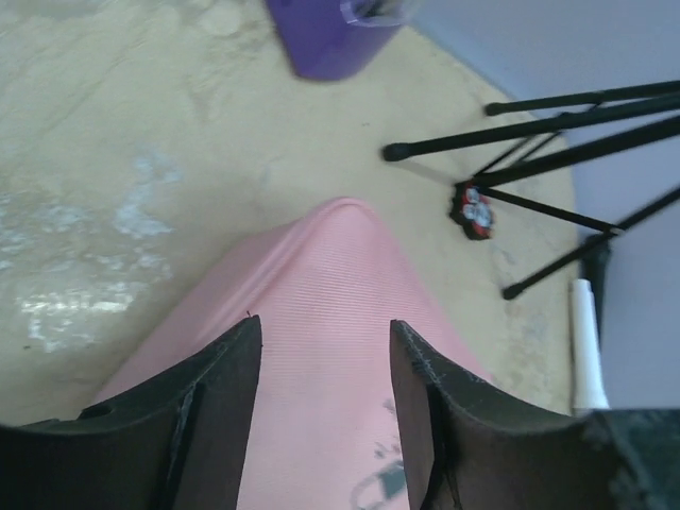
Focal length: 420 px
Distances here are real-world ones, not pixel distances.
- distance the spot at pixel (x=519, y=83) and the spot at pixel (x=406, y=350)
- About 0.667 m.
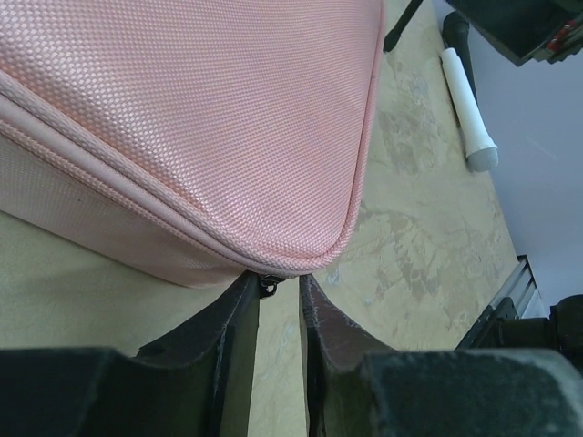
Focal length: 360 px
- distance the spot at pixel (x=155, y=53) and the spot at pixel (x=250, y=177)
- About 0.048 m.
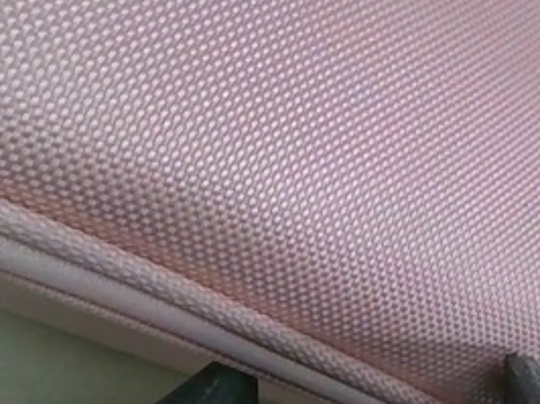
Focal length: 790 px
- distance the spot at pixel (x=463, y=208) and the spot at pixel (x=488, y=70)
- About 0.029 m.
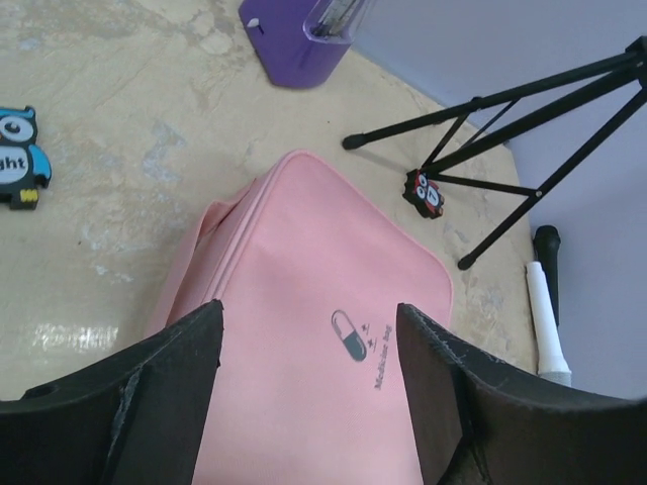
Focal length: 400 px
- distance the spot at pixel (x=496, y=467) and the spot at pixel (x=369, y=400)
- About 0.230 m.
